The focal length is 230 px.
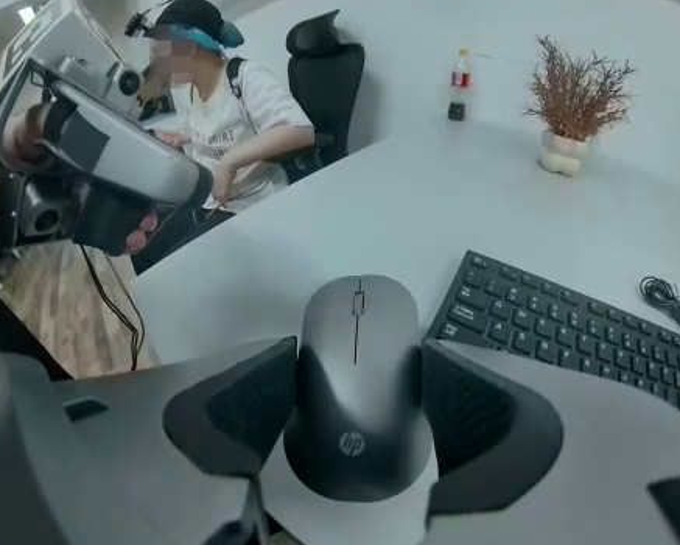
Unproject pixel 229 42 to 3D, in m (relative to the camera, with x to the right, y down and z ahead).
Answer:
(-0.347, -0.651, 0.462)

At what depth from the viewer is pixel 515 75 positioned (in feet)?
1.513

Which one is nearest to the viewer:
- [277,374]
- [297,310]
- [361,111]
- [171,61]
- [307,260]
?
[277,374]

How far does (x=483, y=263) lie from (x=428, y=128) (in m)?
0.585

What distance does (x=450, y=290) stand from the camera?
0.185 metres

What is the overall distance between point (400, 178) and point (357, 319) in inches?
12.79

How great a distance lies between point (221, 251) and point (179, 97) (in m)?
2.539

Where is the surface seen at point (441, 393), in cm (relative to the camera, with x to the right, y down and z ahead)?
(3.7, 4.7, 8.2)

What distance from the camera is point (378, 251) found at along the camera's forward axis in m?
0.249

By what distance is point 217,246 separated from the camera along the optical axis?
279 millimetres

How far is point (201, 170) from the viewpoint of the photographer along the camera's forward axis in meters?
0.096

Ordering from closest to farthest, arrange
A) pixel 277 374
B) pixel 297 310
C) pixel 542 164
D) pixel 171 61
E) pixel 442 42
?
pixel 277 374 < pixel 297 310 < pixel 542 164 < pixel 171 61 < pixel 442 42

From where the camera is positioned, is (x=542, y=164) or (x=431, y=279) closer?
(x=431, y=279)

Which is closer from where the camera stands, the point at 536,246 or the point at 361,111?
the point at 536,246

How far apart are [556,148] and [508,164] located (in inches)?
4.35

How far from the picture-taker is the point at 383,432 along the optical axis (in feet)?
0.281

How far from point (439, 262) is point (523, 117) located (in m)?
0.756

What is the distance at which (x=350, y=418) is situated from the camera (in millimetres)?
88

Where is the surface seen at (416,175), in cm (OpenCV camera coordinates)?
(13.1, -16.5, 36.6)

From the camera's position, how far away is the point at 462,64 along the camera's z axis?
0.514 metres

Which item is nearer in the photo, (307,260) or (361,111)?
(307,260)

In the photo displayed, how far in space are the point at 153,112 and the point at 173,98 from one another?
1.679 feet

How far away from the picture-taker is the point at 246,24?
89.7 cm
